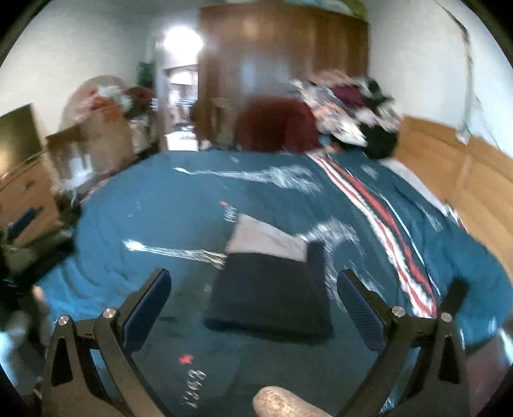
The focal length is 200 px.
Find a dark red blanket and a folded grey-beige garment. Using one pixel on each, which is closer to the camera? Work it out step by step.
Dark red blanket: pixel (275, 125), depth: about 142.1 cm
Folded grey-beige garment: pixel (265, 239), depth: about 54.8 cm
Comparison: 54.8 < 142.1
Closer to the camera: folded grey-beige garment
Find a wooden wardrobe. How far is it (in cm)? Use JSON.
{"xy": [282, 64], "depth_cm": 157.1}
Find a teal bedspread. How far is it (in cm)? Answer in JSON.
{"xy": [160, 218], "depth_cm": 62.2}
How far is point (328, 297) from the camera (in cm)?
40.4
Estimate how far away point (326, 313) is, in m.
0.362
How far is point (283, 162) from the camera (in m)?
1.158
